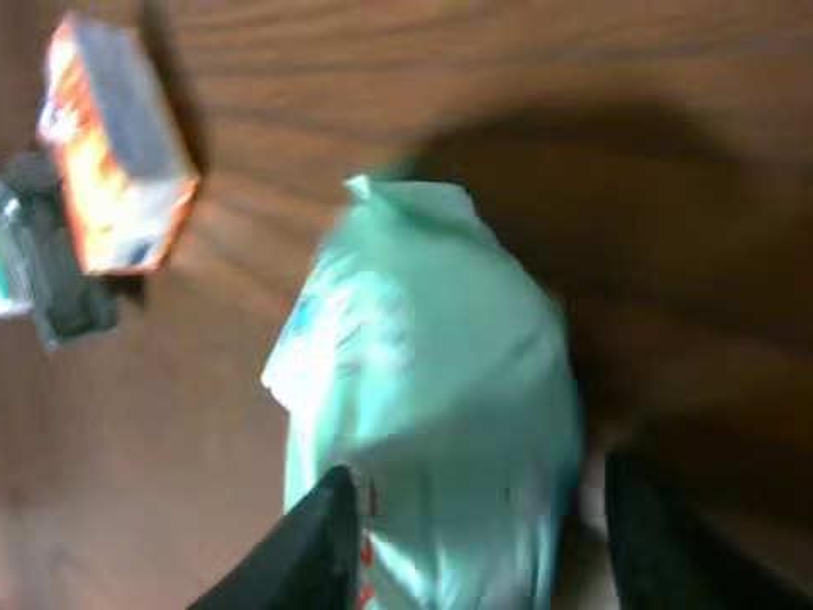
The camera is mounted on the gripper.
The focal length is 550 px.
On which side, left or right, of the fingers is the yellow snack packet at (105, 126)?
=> Left, no doubt.
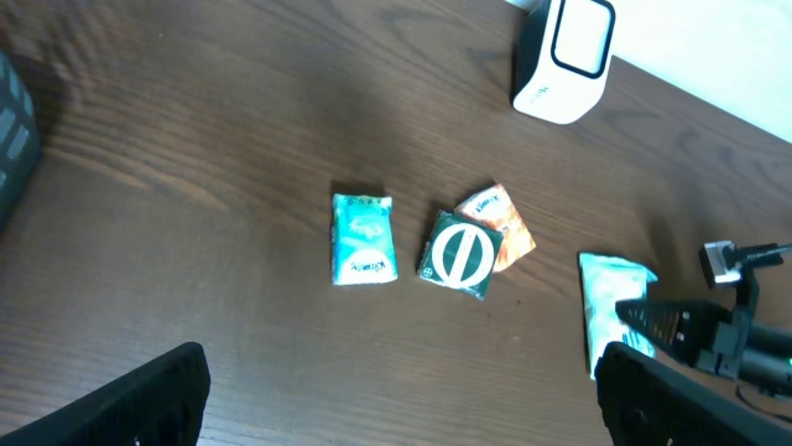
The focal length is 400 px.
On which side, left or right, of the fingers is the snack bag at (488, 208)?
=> Right, no doubt.
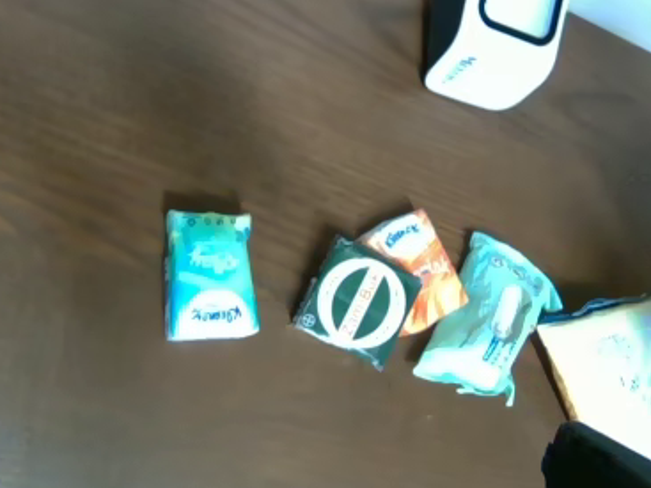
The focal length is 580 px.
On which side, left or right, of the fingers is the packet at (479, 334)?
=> Right, no doubt.
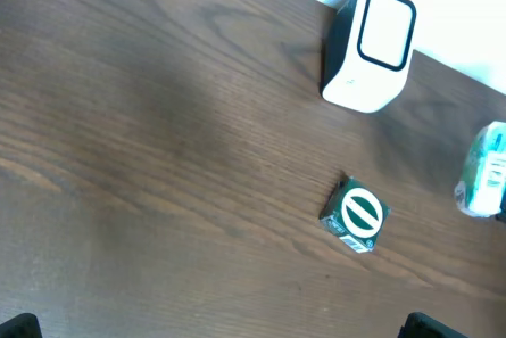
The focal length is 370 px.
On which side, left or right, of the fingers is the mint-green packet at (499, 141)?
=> Right, no doubt.
